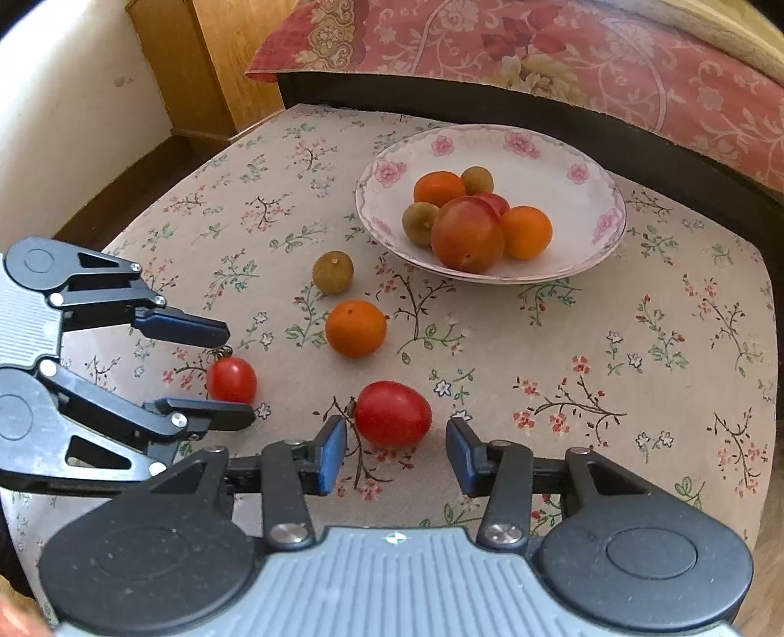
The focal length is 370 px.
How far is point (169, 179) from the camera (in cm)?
94.8
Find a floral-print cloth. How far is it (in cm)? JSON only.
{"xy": [646, 356], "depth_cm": 17.1}
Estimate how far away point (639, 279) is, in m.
0.200
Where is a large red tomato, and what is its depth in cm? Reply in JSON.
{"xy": [390, 414], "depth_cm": 13.9}
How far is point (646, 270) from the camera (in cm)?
20.3
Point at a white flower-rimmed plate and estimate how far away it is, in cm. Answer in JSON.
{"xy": [534, 169], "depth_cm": 25.5}
